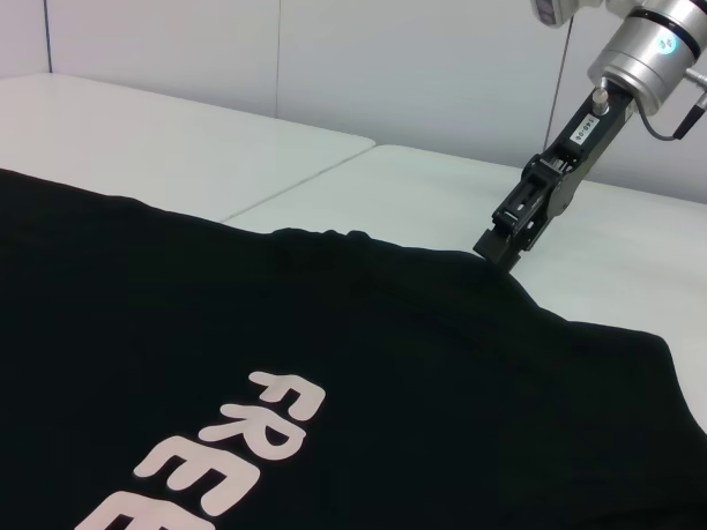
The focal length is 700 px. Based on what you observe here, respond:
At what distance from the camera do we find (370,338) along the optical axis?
0.439 m

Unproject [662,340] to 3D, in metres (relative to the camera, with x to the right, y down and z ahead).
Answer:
(0.201, 0.049, 0.466)

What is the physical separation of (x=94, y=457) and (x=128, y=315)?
0.133 m

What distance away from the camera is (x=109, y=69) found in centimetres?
100.2

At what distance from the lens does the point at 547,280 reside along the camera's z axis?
1.824 feet

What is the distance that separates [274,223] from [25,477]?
338 millimetres

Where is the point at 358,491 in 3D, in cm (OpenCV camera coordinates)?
(0.2, 10.2, 31.7)

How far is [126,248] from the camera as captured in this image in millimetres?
525

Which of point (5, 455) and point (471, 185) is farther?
point (471, 185)

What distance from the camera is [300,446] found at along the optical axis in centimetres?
34.2

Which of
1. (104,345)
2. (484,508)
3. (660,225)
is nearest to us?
(484,508)

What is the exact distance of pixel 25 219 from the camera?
0.553 meters

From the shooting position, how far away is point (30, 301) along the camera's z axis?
442 millimetres

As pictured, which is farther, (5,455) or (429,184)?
(429,184)

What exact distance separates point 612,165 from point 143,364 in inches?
24.64

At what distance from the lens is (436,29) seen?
0.835 meters

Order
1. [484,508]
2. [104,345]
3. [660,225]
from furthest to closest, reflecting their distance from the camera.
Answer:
[660,225], [104,345], [484,508]

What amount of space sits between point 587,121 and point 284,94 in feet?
1.713

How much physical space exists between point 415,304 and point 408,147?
45.2cm

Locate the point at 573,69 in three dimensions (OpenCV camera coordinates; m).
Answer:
(0.246, -0.219, 0.801)

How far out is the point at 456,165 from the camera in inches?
32.75

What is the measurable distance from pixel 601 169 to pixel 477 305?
0.422 m

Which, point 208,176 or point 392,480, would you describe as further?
point 208,176
